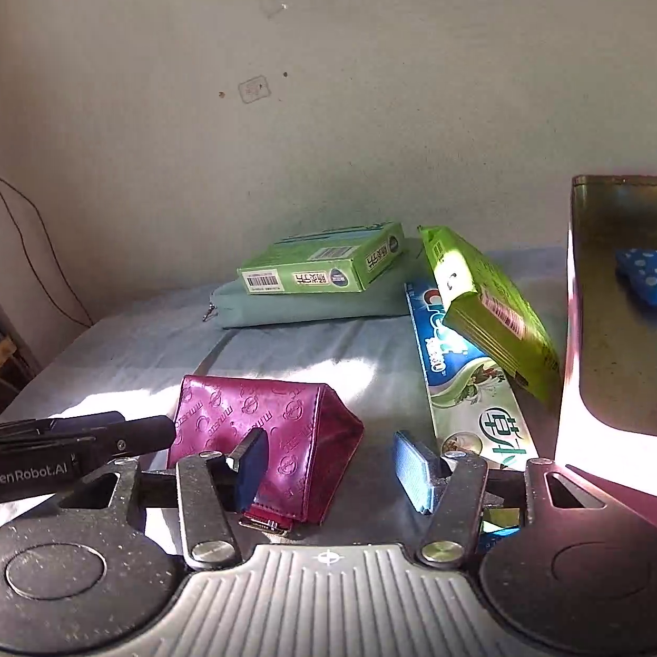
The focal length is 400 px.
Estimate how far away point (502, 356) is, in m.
0.158
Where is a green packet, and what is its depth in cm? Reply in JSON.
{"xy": [490, 310], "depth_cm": 15.4}
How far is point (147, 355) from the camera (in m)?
0.365
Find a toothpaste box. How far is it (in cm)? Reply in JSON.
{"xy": [464, 389], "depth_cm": 16.1}
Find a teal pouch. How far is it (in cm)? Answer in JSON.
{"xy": [306, 304], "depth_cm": 30.1}
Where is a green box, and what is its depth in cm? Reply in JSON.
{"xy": [327, 267], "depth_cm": 25.4}
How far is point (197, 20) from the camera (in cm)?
28.1
